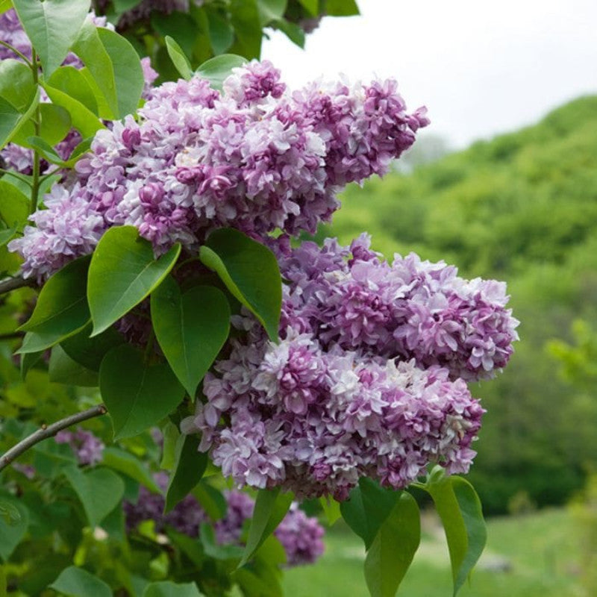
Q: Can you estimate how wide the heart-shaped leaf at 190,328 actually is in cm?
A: 3.6 centimeters
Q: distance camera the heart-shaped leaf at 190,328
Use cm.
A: 84.7 centimeters
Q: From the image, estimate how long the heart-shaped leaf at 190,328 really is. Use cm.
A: 6.0 centimeters
